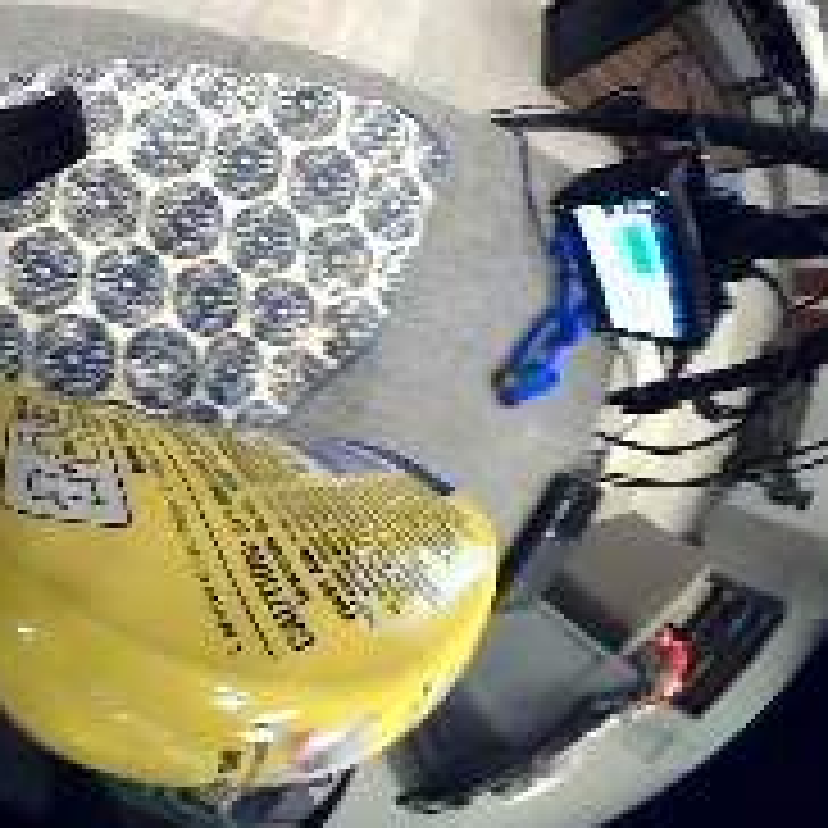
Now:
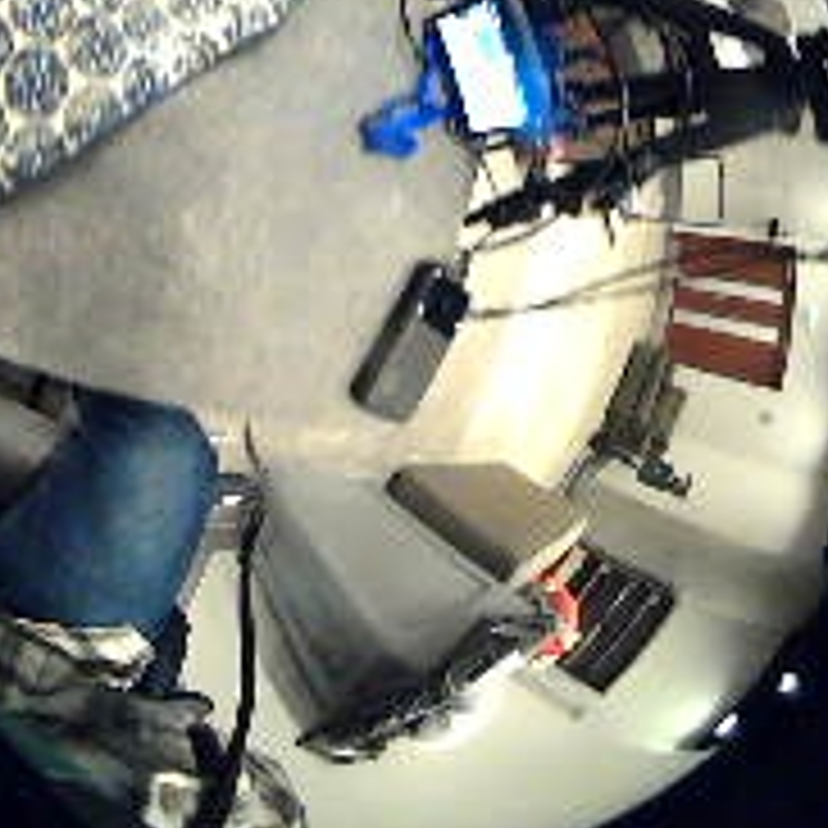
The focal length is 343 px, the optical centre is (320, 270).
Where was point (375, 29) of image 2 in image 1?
[499, 243]
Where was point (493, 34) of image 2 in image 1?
[647, 236]
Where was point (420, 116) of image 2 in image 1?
[559, 336]
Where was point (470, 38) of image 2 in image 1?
[618, 238]
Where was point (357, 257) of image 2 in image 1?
[492, 502]
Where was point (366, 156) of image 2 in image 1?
[502, 409]
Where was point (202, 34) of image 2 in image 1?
[305, 355]
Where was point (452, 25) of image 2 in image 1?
[595, 220]
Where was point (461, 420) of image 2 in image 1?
hidden
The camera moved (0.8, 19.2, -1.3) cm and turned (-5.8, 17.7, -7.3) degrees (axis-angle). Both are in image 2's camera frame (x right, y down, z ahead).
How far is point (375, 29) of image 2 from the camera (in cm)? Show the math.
Match in image 1: (499, 243)
Lens distortion: too large to triangulate
Depth ≈ 27.6 cm
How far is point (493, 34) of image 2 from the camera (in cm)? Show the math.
Match in image 1: (647, 236)
Lens distortion: too large to triangulate
Depth ≈ 24.0 cm
